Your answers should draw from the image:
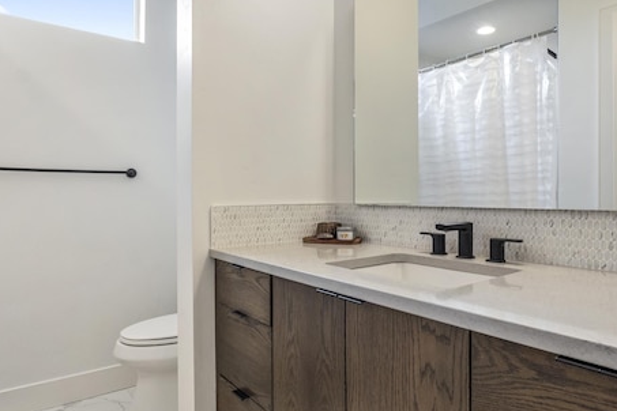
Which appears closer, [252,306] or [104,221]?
[252,306]

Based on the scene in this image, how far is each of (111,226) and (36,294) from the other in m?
0.47

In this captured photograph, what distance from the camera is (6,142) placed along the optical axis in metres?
2.21

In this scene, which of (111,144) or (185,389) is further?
(111,144)

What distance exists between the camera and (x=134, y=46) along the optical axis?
8.25 ft

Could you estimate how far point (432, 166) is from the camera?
1.51 meters

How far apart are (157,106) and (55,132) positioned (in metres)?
0.54

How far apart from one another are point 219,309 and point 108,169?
1.31 metres

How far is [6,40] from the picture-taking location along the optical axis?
219 centimetres

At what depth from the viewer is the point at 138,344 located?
197 cm

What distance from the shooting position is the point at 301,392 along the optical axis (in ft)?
3.76

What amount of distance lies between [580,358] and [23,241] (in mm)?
2460

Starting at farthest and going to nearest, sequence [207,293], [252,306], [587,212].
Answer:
[207,293], [252,306], [587,212]

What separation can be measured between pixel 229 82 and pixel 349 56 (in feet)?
1.77

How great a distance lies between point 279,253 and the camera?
4.79ft

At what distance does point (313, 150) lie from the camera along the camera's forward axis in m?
1.86

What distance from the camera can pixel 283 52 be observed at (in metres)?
1.77

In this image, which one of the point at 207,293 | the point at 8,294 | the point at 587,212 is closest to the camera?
the point at 587,212

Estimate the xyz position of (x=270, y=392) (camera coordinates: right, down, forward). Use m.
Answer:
(-0.11, 0.54, 1.27)

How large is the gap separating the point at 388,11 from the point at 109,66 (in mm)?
1624

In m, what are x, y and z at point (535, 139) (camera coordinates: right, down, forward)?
(0.67, -0.20, 1.20)

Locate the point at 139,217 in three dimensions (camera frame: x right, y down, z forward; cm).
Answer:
(-96, 6, 257)

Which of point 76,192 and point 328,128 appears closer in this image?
point 328,128
